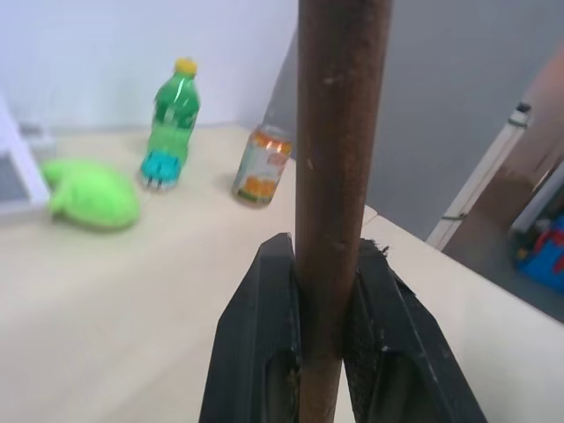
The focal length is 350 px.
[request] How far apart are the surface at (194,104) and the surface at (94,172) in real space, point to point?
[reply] 19.1 centimeters.
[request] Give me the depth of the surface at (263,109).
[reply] 91.7 centimeters.
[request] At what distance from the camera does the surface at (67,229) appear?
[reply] 35.9 centimeters.
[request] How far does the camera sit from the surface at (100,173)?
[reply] 37.2 centimeters.
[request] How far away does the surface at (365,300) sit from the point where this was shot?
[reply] 6.8 centimeters.
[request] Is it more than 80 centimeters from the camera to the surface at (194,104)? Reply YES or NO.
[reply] NO.
